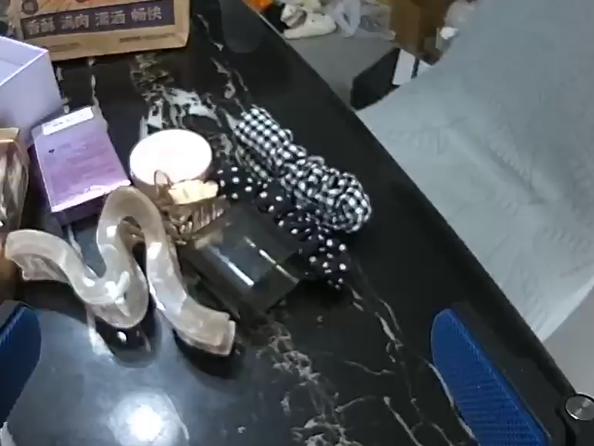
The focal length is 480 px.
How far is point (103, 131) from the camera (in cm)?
31.7
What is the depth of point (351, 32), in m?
1.906
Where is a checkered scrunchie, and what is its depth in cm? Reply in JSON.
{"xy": [334, 196], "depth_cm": 24.8}
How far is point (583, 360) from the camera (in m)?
0.871
